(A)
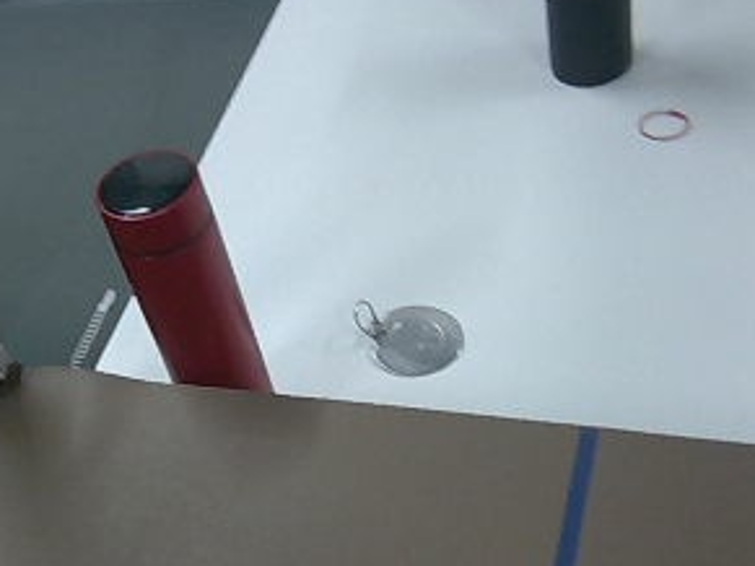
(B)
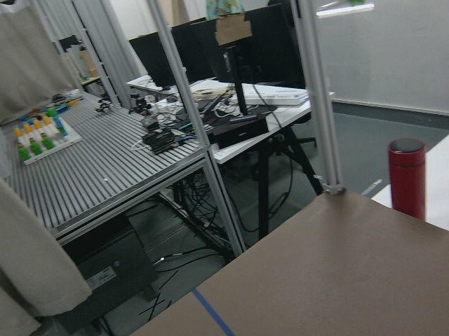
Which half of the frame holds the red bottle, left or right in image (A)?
left
